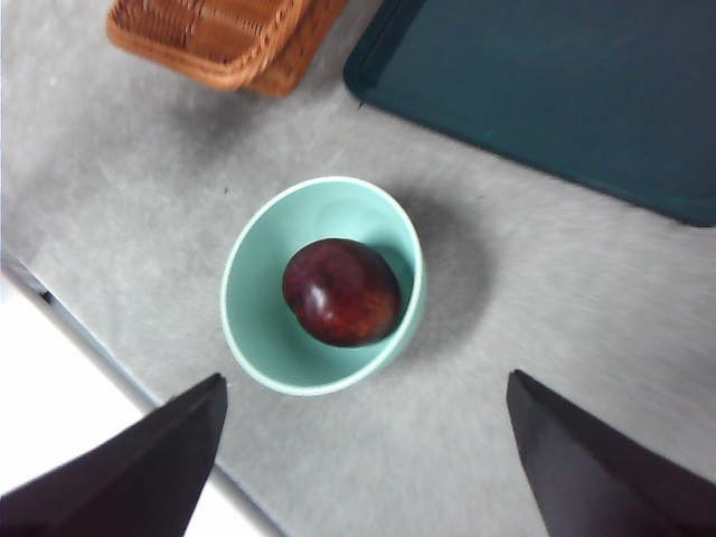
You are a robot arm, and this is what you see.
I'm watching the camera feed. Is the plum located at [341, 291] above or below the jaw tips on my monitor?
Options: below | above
above
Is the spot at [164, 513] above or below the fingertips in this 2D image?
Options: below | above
below
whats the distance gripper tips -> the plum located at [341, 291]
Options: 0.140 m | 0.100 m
0.140 m
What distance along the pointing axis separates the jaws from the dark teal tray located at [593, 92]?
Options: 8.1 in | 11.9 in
8.1 in
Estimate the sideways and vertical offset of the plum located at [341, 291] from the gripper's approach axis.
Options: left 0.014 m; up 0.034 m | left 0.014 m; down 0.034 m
left 0.014 m; down 0.034 m
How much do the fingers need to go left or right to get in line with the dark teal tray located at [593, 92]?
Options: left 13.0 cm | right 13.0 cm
right 13.0 cm
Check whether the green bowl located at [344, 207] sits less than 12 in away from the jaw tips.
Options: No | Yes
Yes
